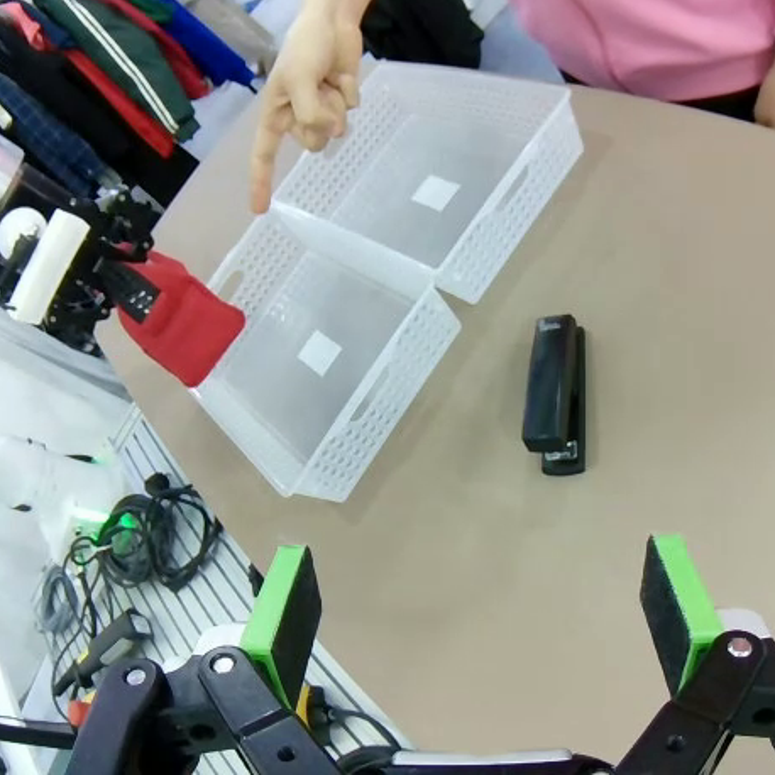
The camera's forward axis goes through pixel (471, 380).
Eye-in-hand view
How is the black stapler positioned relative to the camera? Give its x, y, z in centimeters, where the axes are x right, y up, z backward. (5.7, -2.4, -41.2)
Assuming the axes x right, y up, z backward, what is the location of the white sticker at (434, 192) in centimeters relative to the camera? (-4.0, 20.0, -63.5)
